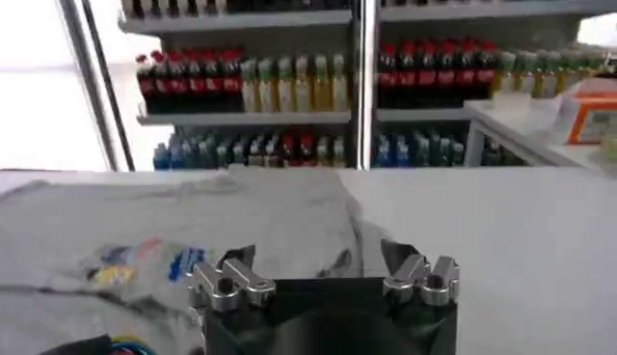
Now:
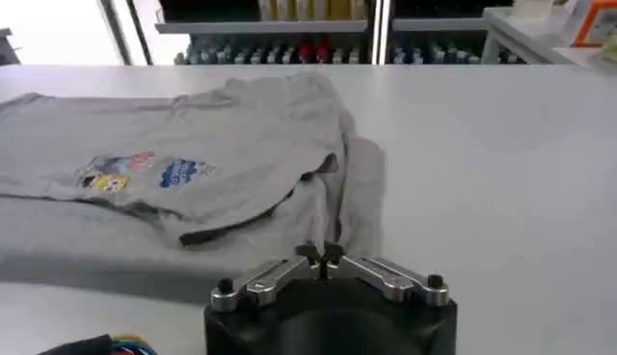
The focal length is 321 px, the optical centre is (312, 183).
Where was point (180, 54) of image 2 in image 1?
[162, 144]
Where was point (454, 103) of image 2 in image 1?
[467, 223]
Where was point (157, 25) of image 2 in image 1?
[139, 118]
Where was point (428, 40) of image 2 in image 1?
[411, 128]
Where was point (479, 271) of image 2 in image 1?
out of view
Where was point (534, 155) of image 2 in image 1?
[596, 311]
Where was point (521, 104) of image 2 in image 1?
[545, 223]
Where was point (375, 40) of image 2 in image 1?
[359, 129]
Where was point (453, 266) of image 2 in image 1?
out of view
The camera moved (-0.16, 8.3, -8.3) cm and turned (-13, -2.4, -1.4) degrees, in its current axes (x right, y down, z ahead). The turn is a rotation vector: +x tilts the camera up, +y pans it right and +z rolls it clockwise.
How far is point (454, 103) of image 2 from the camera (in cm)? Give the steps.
Same point in image 1: (467, 223)
Lens distortion: small
Without the rotation = (467, 223) rotated by (13, 2.4, 1.4) degrees = (483, 154)
Shift in y = 154 - 103 = 51 px
Pixels from centre = 154 - 183 = -29 px
Depth = (focal length * move down - pixels from centre * move ahead) / shift = (321 * 8.3 - (-29) * (-8.3)) / 51 = (2664.3 - 240.7) / 51 = 2423.6 / 51 = 47.5 cm
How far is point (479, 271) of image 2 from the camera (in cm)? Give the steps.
Same point in image 1: out of view, so can't triangulate
Depth ≈ 24.0 cm
